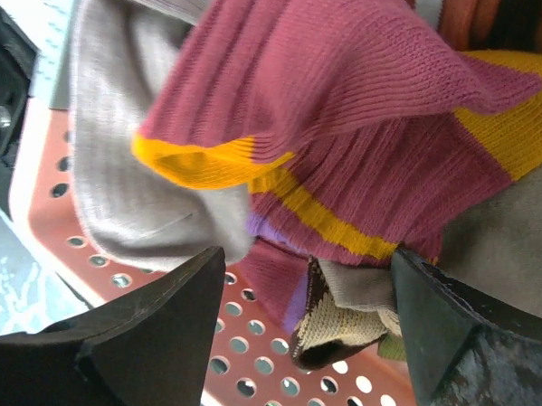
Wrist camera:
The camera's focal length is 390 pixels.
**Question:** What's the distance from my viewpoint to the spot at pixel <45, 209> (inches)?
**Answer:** 7.5 in.

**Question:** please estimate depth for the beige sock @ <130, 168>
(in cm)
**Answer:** 16.9 cm.

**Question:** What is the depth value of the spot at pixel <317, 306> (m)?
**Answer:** 0.154 m.

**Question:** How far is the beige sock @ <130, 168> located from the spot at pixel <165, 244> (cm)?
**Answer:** 3.5 cm.

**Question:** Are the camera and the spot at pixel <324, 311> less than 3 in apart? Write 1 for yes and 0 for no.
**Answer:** 0

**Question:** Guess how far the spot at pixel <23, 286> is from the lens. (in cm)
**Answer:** 34.1 cm.

